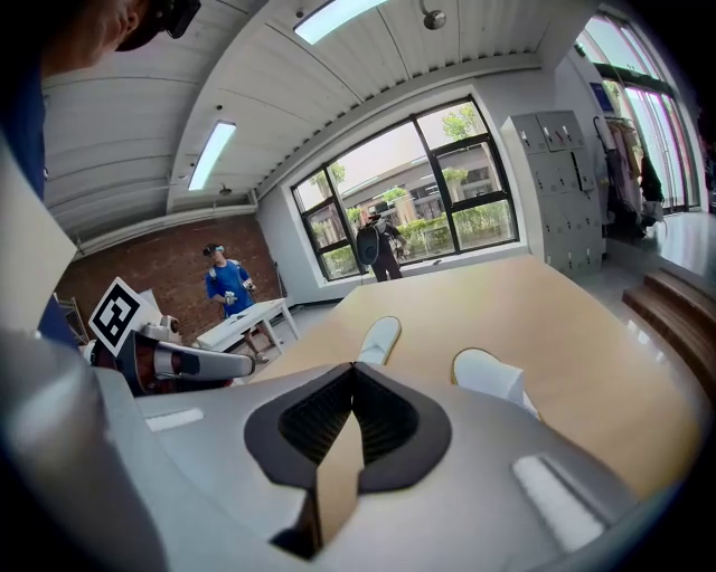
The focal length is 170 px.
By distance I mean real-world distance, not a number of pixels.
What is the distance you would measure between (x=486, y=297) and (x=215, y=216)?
3.799m

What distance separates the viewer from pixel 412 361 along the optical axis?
34.8 centimetres

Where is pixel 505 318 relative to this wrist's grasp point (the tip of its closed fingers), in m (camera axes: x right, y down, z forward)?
(0.378, 0.044, 0.230)

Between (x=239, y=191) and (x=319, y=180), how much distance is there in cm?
162.5

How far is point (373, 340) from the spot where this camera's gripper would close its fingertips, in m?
0.362

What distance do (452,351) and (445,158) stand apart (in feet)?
8.344

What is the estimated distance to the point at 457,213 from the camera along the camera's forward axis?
2049 mm

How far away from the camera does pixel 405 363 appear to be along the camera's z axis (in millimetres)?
349

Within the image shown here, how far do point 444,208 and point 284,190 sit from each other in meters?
2.790

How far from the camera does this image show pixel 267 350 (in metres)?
2.145

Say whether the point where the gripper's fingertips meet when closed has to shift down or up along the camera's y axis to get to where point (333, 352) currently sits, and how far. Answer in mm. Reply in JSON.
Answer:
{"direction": "down", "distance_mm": 165}

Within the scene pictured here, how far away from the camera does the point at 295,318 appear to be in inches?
120.11

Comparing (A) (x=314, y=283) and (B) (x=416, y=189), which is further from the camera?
(A) (x=314, y=283)

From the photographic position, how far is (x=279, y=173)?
2567mm

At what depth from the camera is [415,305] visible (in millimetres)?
587

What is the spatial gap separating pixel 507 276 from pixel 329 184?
2873 millimetres

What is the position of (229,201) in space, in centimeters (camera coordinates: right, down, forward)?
(-259.1, -161.1, 276.1)

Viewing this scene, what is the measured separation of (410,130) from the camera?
1859 millimetres

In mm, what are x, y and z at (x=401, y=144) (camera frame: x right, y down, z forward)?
(636, -1972, 2006)

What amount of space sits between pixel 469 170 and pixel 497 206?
0.609 meters

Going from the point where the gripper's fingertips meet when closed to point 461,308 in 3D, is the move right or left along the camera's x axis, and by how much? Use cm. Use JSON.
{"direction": "right", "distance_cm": 32.2}

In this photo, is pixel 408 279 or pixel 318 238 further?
pixel 318 238

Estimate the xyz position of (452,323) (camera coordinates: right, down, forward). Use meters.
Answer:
(0.259, 0.117, 0.415)

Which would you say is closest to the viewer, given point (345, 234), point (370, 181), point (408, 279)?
point (408, 279)

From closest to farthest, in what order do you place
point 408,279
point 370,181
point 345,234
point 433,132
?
1. point 408,279
2. point 433,132
3. point 370,181
4. point 345,234

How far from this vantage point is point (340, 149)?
7.387ft

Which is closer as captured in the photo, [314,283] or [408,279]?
[408,279]
